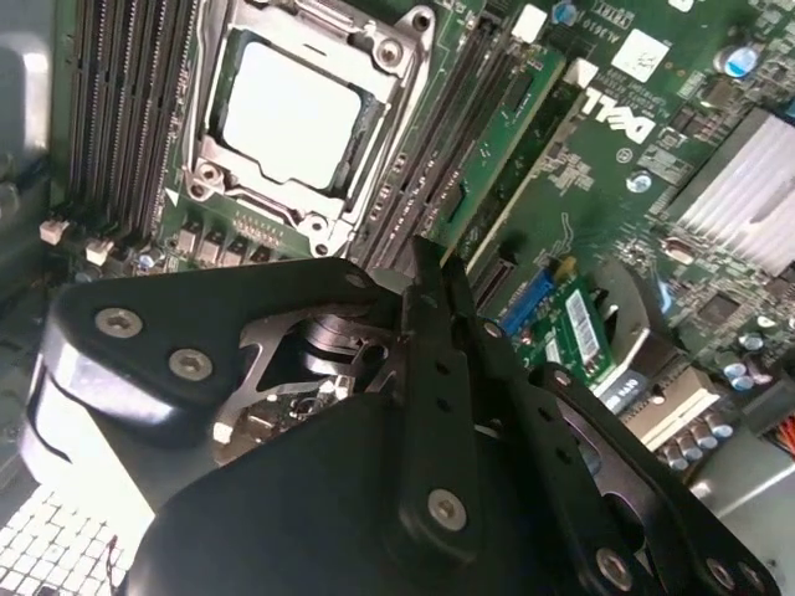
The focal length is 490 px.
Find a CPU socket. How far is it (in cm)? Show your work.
Location: (311, 104)
Opposite edges: (213, 68), (398, 141)
Apparent size = sqrt((398 - 213)^2 + (141 - 68)^2) = 199 px
Physical size ≈ 6.9 cm
Distance = focal length * physical size / apparent size = 490 * 6.9 / 199 = 17.0 cm
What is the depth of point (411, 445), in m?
0.074
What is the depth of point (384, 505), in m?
0.068
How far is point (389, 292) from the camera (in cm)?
13.1
